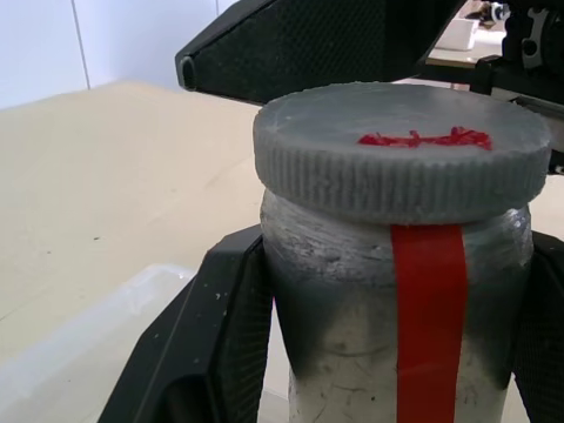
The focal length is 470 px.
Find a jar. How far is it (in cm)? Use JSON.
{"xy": [341, 370], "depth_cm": 7.5}
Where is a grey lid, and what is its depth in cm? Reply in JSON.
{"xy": [401, 154], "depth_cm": 6.1}
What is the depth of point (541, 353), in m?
0.074
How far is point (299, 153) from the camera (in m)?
0.064
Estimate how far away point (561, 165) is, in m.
0.119
